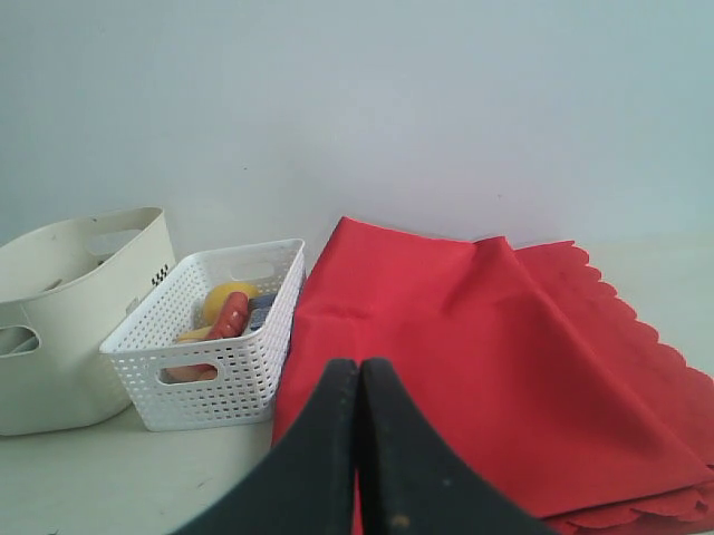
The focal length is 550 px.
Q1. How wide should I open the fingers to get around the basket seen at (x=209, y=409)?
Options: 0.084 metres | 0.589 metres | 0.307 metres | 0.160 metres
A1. 0.160 metres

